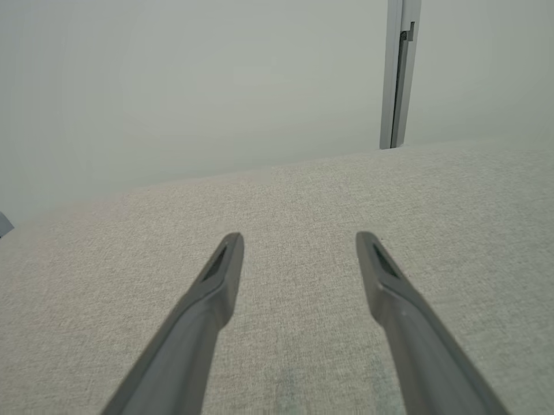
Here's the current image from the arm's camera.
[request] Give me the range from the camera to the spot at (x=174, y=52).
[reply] about 0.524 metres
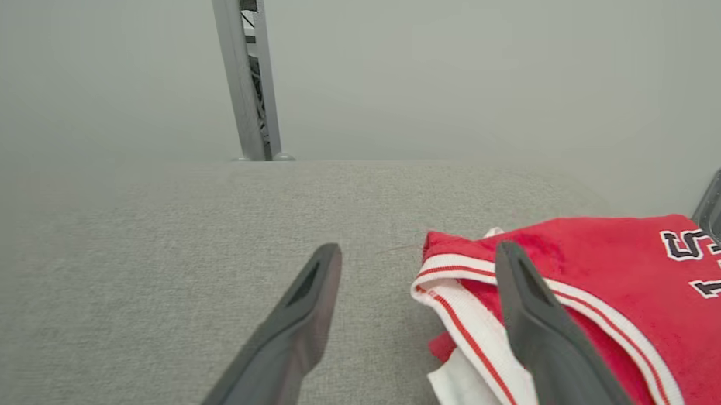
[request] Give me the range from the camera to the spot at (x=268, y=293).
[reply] about 0.249 metres
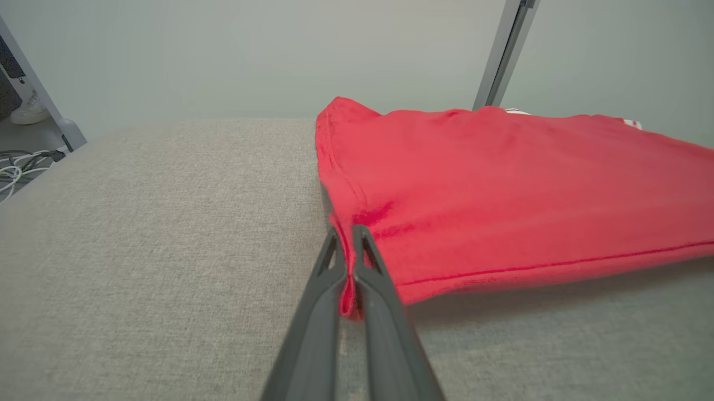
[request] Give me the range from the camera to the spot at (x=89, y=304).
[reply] about 0.151 metres
